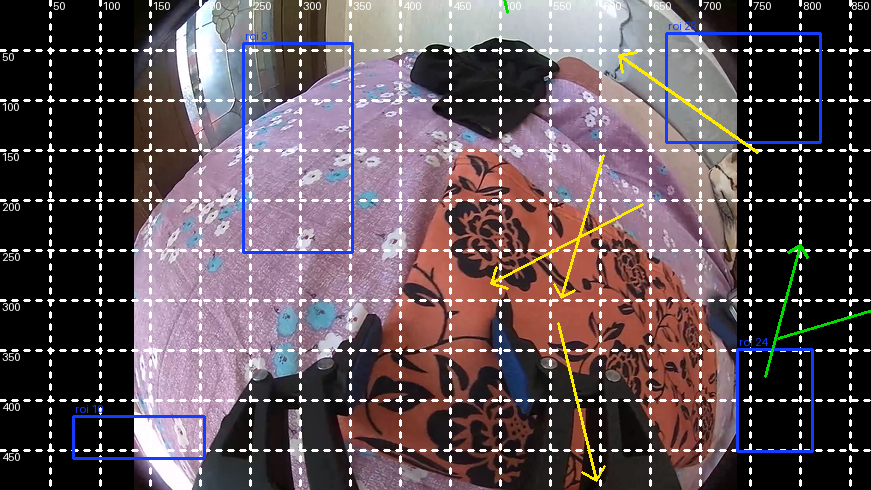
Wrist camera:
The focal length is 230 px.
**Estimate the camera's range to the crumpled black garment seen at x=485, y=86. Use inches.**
It's roughly 12 in from the lens.

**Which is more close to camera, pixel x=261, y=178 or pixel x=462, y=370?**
pixel x=462, y=370

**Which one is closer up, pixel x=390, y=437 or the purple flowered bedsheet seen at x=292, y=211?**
Pixel x=390, y=437, I think.

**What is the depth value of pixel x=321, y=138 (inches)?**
Its depth is about 10 in.

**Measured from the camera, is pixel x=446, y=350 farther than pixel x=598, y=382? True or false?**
true

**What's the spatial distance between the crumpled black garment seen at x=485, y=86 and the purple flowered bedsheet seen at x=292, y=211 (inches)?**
The distance is about 13 in.

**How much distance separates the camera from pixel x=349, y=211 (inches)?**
Roughly 7 in from the viewpoint.

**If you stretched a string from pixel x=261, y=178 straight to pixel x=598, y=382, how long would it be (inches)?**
13 in

